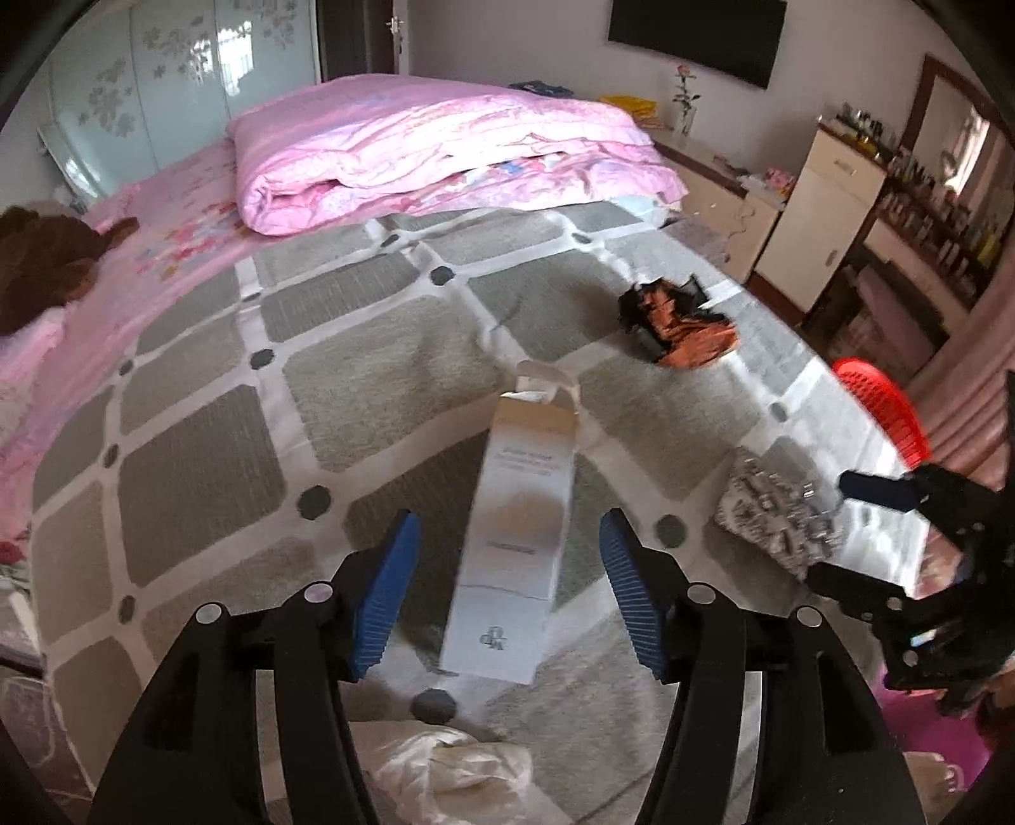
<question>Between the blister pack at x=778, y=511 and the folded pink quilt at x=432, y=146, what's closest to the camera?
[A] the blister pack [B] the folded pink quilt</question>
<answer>A</answer>
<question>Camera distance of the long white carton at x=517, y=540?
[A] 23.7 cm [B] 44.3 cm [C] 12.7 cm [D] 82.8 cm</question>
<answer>C</answer>
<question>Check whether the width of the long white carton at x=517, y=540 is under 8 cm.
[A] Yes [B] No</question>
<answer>A</answer>
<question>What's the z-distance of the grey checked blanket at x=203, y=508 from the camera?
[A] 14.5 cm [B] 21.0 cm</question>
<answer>A</answer>
